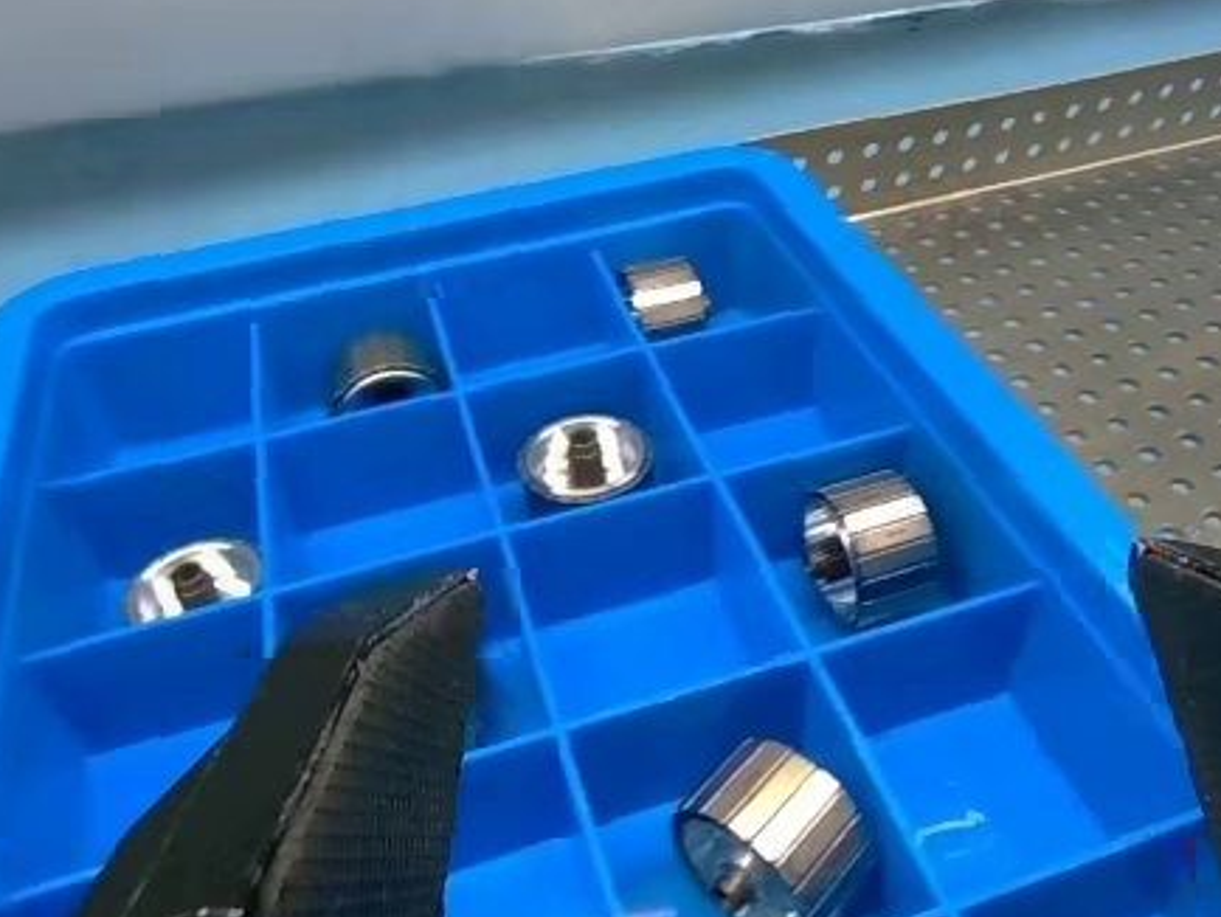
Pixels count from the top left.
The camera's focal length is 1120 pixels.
The width of the metal roller at <772, 834> is 34mm.
